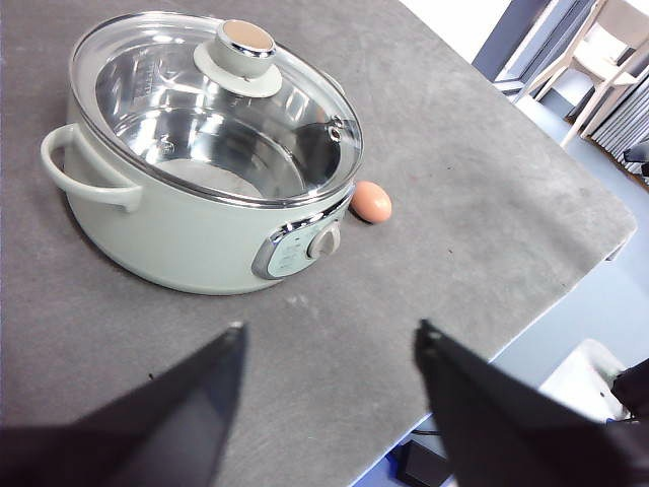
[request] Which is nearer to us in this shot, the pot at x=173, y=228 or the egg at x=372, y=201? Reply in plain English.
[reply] It's the pot.
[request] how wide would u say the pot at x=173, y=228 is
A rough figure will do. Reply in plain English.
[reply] 0.22 m wide.
